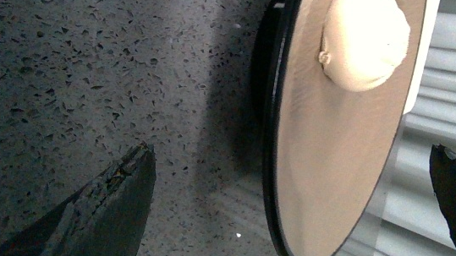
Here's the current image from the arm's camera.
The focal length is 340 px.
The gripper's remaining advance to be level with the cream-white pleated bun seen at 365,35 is 8 cm.
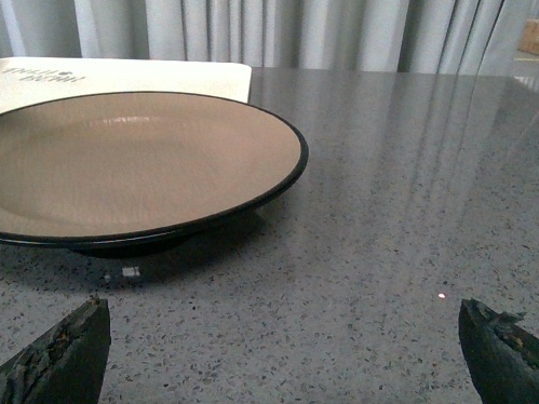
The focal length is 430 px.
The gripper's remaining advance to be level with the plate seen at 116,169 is 20 cm.
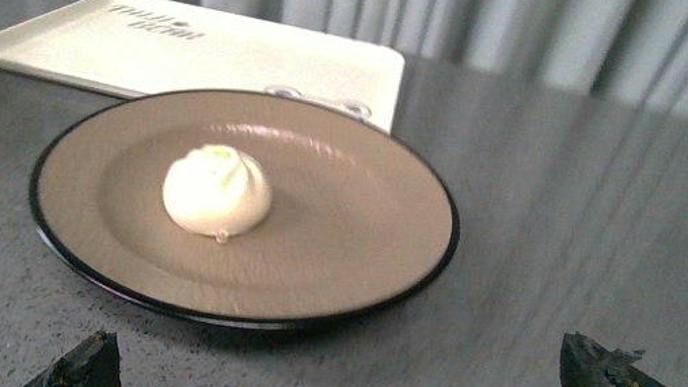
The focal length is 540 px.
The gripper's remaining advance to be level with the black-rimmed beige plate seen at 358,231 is 18 cm.
